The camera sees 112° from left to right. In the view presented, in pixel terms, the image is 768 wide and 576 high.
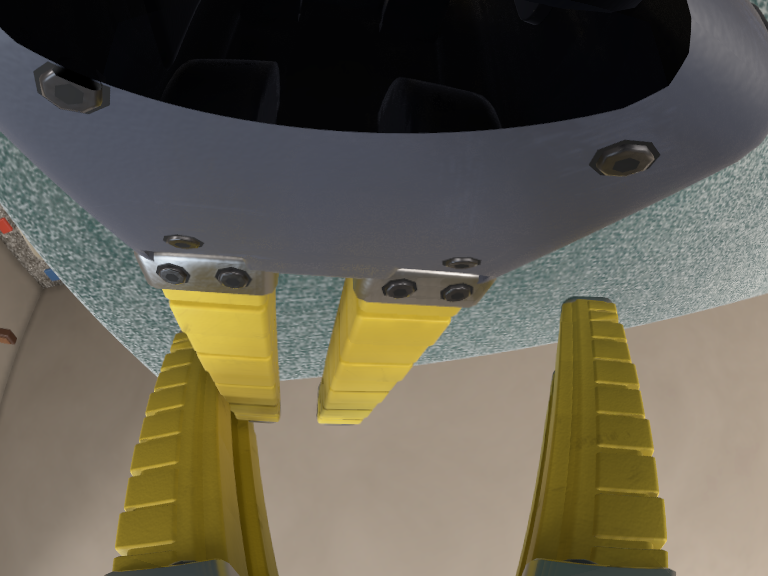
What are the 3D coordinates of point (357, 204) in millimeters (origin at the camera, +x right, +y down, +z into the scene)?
(-2, -6, 27)

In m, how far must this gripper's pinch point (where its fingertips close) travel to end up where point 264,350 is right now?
0.08

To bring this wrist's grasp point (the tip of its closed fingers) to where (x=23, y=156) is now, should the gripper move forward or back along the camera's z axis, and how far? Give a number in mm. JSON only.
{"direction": "forward", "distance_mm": 28}

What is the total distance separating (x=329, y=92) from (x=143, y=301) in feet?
1.02

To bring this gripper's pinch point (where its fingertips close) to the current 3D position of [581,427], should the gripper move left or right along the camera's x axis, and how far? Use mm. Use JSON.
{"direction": "right", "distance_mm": 38}

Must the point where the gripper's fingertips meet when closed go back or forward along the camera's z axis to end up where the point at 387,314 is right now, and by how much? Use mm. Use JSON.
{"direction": "back", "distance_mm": 82}

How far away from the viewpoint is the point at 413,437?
32.78 inches

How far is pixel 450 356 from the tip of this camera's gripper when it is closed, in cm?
29.7

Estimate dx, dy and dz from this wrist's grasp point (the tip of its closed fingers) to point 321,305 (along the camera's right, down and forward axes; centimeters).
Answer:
(-5.7, -1.3, 18.6)

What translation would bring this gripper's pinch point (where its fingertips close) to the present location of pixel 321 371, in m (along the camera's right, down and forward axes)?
(-0.073, 0.065, 0.281)

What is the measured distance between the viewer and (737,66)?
0.01m

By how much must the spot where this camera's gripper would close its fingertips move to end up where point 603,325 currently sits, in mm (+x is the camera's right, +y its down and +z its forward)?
(63, -16, -37)

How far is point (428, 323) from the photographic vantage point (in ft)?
0.21

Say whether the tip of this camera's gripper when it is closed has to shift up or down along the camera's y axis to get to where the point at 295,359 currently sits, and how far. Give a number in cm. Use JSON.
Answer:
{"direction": "down", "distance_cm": 4.7}

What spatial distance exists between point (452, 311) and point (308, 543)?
0.84m

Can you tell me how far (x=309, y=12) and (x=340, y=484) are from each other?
86.0 centimetres

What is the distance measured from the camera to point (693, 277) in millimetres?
366

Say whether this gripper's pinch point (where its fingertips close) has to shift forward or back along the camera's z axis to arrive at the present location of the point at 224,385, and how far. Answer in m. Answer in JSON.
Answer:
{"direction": "back", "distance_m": 0.052}

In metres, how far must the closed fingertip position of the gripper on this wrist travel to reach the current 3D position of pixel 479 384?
0.81

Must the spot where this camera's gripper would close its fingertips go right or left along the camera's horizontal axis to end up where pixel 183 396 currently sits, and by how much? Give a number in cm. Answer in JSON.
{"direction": "left", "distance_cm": 5.9}
